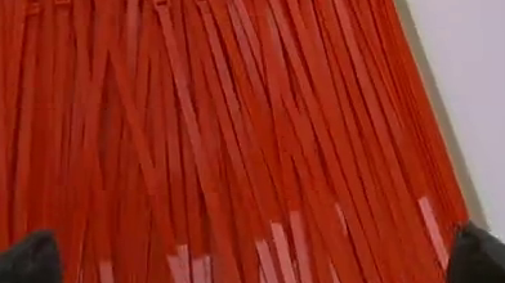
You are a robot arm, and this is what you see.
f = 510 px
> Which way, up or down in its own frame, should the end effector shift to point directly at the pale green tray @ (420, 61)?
Move the gripper down.
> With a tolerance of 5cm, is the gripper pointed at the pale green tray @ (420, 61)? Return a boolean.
false
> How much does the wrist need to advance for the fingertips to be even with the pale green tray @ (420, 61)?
Roughly 20.6cm ahead of the tips.
